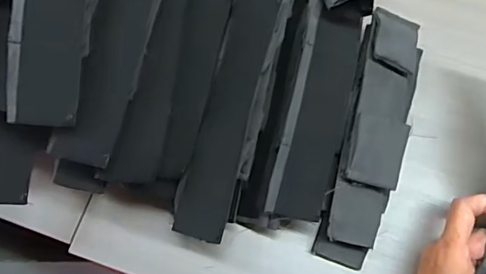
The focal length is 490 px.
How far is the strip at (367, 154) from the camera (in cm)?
41.3
